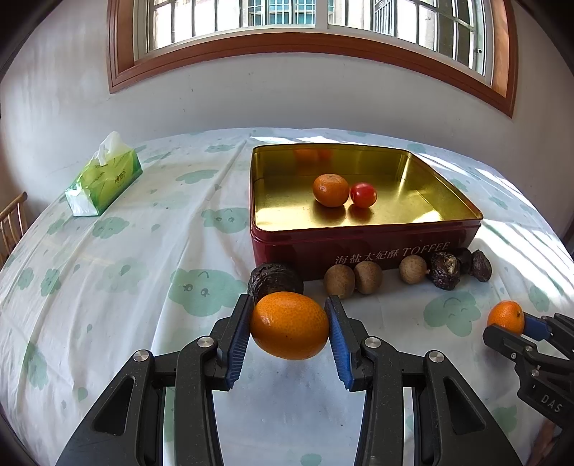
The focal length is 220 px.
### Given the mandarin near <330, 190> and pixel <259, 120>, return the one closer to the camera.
the mandarin near <330, 190>

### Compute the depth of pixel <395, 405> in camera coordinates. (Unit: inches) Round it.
2 inches

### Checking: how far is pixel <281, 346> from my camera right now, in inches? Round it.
4 inches

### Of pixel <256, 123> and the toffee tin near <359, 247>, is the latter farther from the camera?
no

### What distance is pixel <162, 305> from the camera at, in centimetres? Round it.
15 centimetres

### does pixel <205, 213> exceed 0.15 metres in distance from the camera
yes

